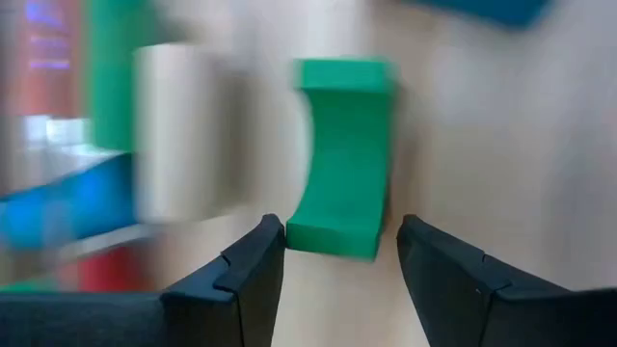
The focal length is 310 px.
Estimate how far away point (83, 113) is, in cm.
12.0
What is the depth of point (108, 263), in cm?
13.9
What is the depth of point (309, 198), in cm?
10.8
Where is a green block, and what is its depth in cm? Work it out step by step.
Pixel: (348, 87)
Endpoints: (334, 254), (347, 61)
Span in the image = √((347 − 334)² + (254 − 61)²) = 193 px
True span ≈ 5.9 cm
Depth = focal length × true span / span in the image = 310 × 5.9 / 193 = 9.5 cm
